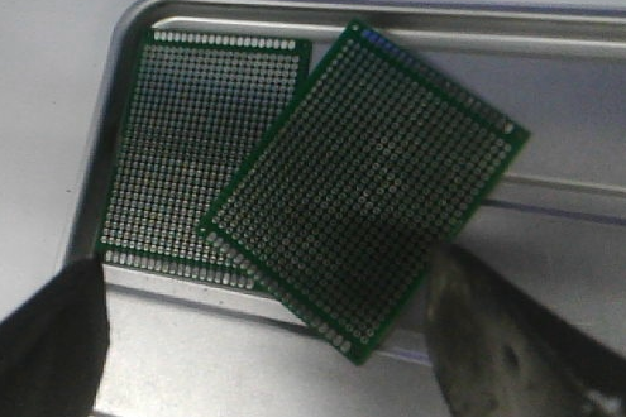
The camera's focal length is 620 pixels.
**Check: the tray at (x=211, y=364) lies to the left of the end effector?**
yes

**The tray: still ahead of the fingertips after they advance 100mm in the direction they face?**
no

**Is the tray higher or lower than the gripper's aim point in the wrist camera, and by what distance?**
59mm down

